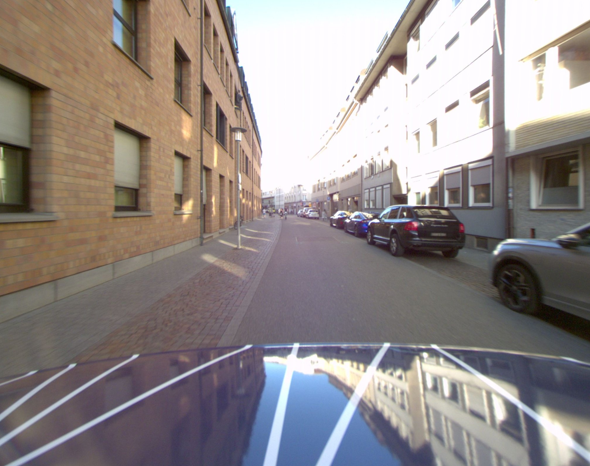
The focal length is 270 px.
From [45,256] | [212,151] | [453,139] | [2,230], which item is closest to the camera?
[2,230]

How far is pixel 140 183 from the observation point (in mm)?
7369

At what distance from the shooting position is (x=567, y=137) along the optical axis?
6159mm

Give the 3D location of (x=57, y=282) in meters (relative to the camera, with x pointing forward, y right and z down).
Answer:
(4.62, -4.00, 0.82)

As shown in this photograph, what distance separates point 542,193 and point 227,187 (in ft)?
48.5

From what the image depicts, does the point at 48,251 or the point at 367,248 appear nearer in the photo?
the point at 48,251

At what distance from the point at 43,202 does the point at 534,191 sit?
36.4 ft

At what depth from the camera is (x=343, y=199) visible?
34.5m

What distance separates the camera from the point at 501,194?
8.40 m

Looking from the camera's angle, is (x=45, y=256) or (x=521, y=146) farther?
(x=521, y=146)

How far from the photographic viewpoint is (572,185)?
7.69 m

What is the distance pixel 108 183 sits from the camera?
5663 millimetres

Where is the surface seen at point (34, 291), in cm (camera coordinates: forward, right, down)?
(419, -397, 88)

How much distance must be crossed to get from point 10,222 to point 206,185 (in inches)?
363

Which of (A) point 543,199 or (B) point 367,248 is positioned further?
(B) point 367,248

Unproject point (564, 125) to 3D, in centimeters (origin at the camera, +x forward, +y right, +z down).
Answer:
(619, 647, -260)

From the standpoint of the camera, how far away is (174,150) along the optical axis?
28.4 ft

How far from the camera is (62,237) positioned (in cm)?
463

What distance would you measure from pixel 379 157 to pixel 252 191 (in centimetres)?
1718

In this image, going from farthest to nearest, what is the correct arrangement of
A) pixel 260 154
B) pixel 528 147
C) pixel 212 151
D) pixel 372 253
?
pixel 260 154, pixel 212 151, pixel 372 253, pixel 528 147

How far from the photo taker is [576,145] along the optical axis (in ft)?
18.7

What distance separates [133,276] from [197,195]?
501cm

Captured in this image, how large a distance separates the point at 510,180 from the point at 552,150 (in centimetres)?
175
